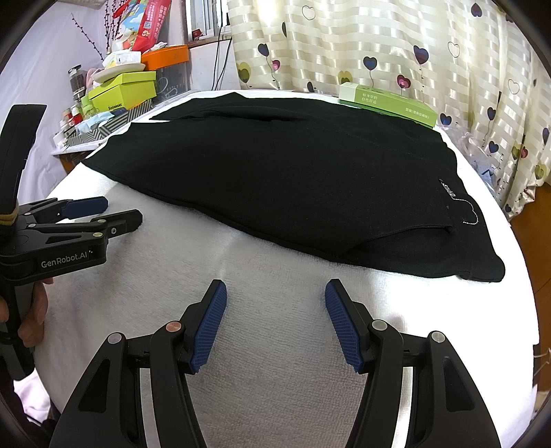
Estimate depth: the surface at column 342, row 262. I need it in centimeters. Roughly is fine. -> 13
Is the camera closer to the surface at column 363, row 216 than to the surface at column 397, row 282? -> No
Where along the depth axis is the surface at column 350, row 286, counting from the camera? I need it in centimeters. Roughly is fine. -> 12
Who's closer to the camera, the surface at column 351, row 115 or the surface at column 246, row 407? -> surface at column 246, row 407
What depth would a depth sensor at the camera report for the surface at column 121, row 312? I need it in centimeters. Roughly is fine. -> 11
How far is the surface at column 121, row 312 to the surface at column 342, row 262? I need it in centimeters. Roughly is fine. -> 15
